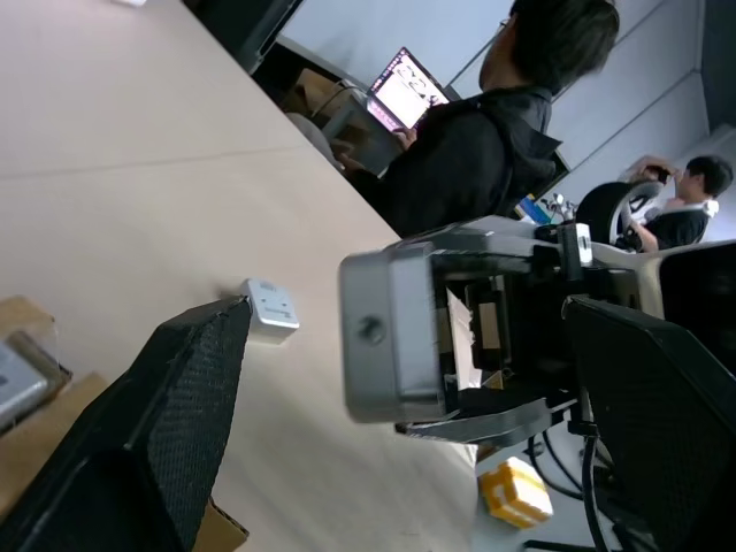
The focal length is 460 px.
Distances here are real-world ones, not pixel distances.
The vector from point <309, 435> to point <708, 451> has a length of 26.2 cm.
The vector from point <445, 163> to point <177, 513> has a length of 89.7 cm.
The vector from point <22, 441> to point <365, 452> has a length of 21.7 cm.
The distance from the camera to point <177, 513> is 6.4 cm.
